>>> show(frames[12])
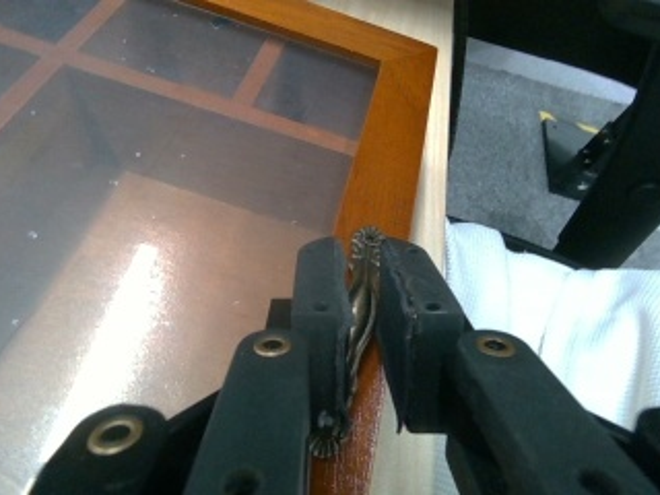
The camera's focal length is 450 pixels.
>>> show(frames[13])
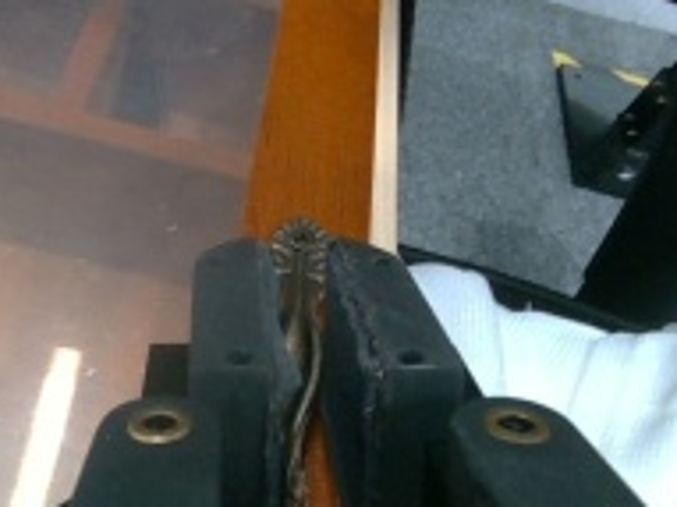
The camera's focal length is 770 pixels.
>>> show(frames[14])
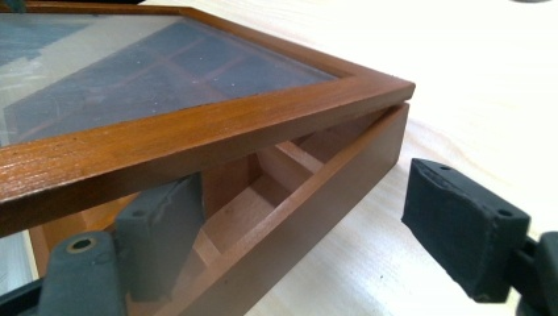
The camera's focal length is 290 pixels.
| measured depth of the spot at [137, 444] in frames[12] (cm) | 5.5 |
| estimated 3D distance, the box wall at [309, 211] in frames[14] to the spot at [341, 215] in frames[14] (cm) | 4.1 |
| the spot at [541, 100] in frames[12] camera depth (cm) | 155.2 |
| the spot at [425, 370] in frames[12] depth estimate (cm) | 7.8 |
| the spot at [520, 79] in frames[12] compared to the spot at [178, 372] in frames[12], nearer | spot at [178, 372] in frames[12] |
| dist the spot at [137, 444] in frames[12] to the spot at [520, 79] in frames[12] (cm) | 179.9 |
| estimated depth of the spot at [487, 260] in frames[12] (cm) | 28.1 |
